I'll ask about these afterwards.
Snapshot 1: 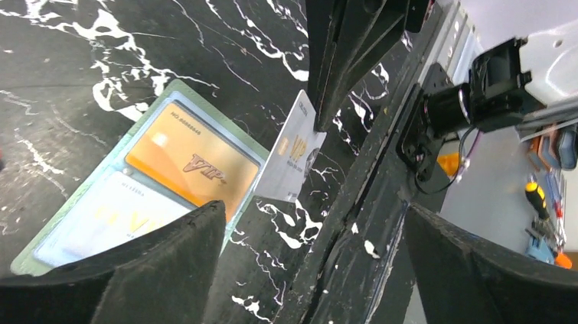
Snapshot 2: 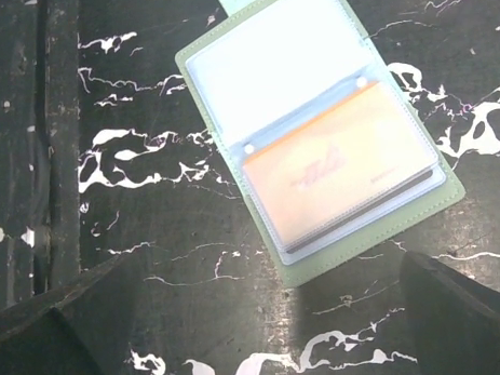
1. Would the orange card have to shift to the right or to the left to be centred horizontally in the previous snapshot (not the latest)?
Right
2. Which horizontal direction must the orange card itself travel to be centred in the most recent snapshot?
Left
